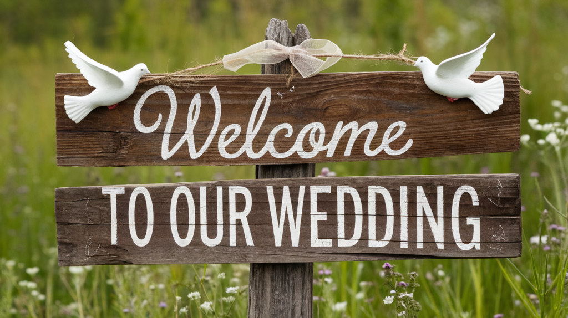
- The wooden post at [282, 277]: how wide?
A) 3.1 in
B) 5.9 in
C) 1.6 in
D) 0.9 in
- A) 3.1 in
- Would the white dove figurine at [459, 80] make it through a 2.5 in-wide passage?
A) No
B) Yes
- A) No
- In the real world which is larger: the upper wooden plank at [290, 109] or the beige ribbon at [284, 53]?
A) the beige ribbon
B) the upper wooden plank
- B) the upper wooden plank
- Measure longest side of the lower wooden plank at [290, 236].
A) 8.5 in
B) 23.3 in
C) 16.6 in
D) 11.9 in
- B) 23.3 in
